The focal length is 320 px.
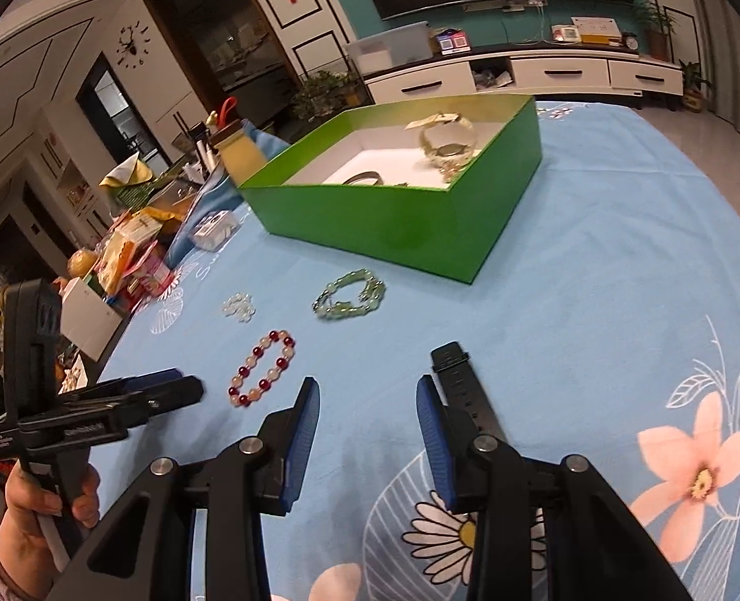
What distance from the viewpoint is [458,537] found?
4.32 inches

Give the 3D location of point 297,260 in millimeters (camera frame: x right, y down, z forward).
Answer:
(-72, -40, 306)

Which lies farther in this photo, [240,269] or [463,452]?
[240,269]

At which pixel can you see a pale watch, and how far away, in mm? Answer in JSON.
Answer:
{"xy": [446, 143], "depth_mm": 316}

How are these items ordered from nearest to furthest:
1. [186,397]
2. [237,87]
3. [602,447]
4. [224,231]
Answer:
[602,447], [186,397], [224,231], [237,87]

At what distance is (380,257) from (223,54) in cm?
444.3

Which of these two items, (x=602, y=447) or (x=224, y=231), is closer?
(x=602, y=447)

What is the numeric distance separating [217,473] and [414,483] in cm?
10.6

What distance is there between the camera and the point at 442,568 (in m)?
0.102

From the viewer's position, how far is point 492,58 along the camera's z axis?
4.155 ft

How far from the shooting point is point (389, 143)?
39.8cm

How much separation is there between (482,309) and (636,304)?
0.105 meters

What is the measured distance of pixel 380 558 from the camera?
11.4 centimetres

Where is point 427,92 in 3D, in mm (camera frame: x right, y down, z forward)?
(322, -1170, 1464)

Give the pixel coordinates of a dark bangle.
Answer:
(362, 178)

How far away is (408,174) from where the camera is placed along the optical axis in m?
0.338

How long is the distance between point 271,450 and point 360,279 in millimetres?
185

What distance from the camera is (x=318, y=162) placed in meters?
0.394

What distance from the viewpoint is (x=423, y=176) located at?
32.4cm
